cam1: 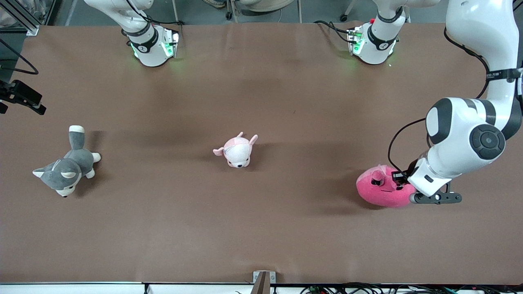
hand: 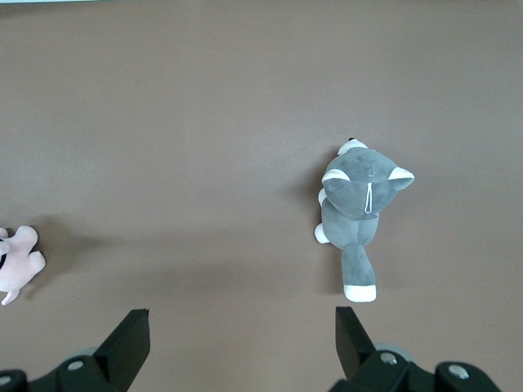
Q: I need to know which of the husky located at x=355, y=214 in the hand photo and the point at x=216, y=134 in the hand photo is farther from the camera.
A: point at x=216, y=134 in the hand photo
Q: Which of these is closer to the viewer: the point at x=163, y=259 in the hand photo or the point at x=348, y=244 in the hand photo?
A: point at x=348, y=244 in the hand photo
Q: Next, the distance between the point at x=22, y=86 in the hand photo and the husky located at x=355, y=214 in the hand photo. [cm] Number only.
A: 67
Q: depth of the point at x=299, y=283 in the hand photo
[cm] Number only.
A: 63
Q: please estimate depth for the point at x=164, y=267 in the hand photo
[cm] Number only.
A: 63
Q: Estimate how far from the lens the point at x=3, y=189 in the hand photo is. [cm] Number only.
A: 62
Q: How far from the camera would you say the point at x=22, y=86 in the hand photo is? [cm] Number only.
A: 61
